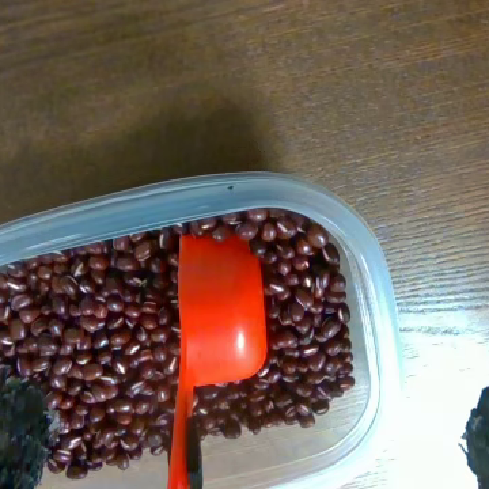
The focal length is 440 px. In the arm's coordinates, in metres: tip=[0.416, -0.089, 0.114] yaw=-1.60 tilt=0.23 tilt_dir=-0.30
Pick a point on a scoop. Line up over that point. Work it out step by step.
Scoop: pixel (222, 313)
Going straight down, the gripper lands at: (255, 312)
Error right in the image ≈ -0.011 m
Error up in the image ≈ 0.002 m
Image right, in the arm's axes = (cos(yaw), sin(yaw)) = (cos(-1.60), sin(-1.60)) = (-0.029, -1.000)
Image up, in the arm's axes = (-sin(yaw), cos(yaw)) = (1.000, -0.029)
Move = error right × image right + error up × image up = -0.011 × (-0.029, -1.000) + 0.002 × (1.000, -0.029) = (0.002, 0.011) m
New position = tip + move = (0.416, -0.089) + (0.002, 0.011) = (0.418, -0.078) m
Distance to move = √(0.002² + 0.011²) = 0.011 m
Lined up before the move (within 0.02 m)? 0.011 < 0.02, so yes
